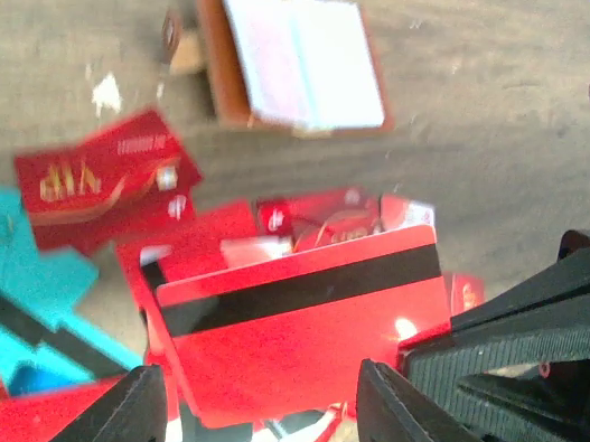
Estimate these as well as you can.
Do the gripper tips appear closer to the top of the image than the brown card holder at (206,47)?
No.
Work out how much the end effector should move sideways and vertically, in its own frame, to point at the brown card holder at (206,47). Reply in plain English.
Go 0.031 metres to the left and 0.061 metres up.
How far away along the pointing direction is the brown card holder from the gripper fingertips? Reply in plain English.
The brown card holder is 0.200 metres ahead.
